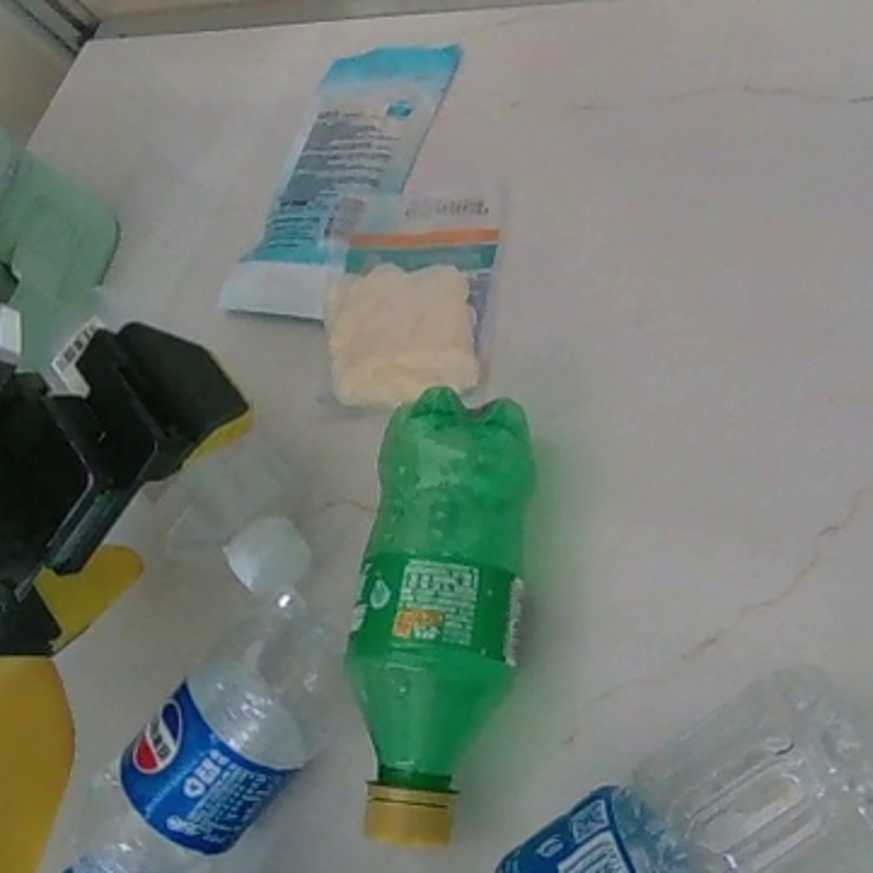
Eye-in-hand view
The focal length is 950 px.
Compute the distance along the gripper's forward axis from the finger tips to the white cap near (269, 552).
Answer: About 24.0 cm.
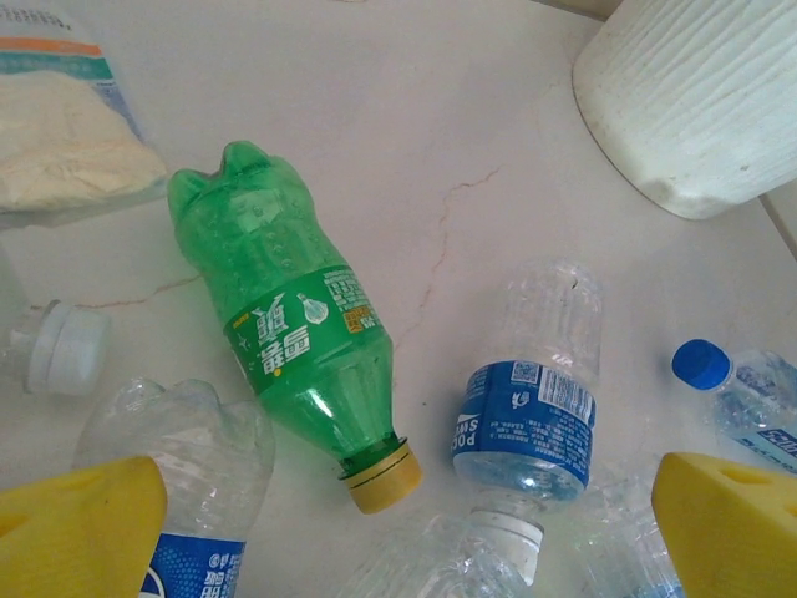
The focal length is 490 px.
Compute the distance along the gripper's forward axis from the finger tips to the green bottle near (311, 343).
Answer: About 8.6 cm.
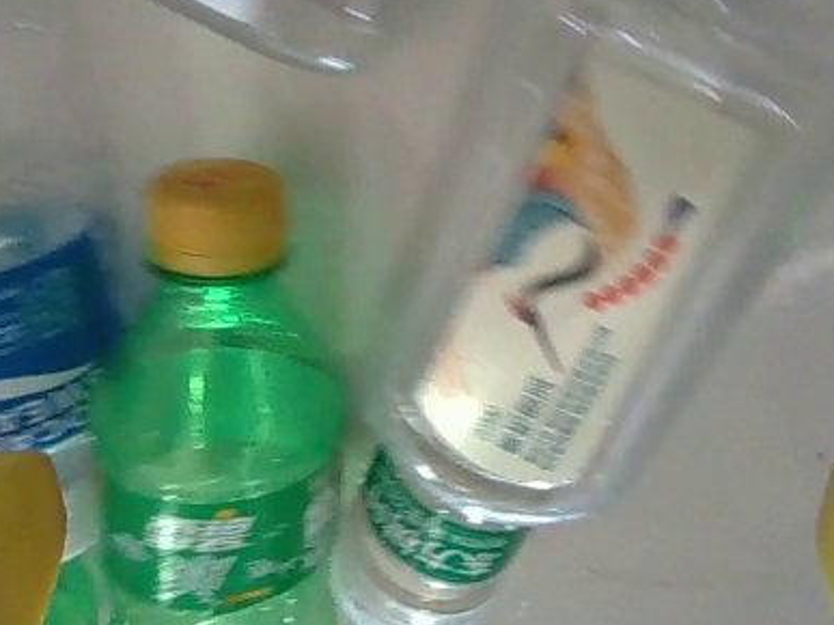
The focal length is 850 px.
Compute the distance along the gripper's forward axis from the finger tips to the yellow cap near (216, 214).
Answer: About 8.1 cm.
